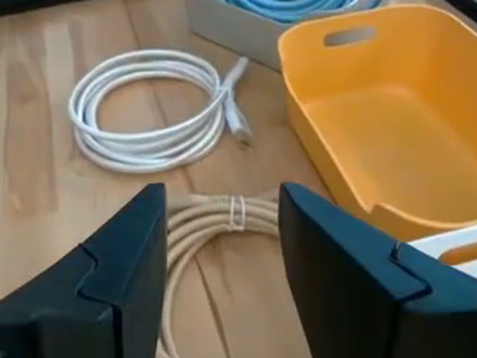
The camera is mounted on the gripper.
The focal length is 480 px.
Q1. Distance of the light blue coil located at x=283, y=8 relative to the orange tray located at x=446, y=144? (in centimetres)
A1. about 18.8 cm

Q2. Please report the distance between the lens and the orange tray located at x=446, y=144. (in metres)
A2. about 0.373 m

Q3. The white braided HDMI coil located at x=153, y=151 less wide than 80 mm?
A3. no

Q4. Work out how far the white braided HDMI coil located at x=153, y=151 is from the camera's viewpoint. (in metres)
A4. about 0.382 m

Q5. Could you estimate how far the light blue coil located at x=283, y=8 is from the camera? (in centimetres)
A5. about 45.5 cm

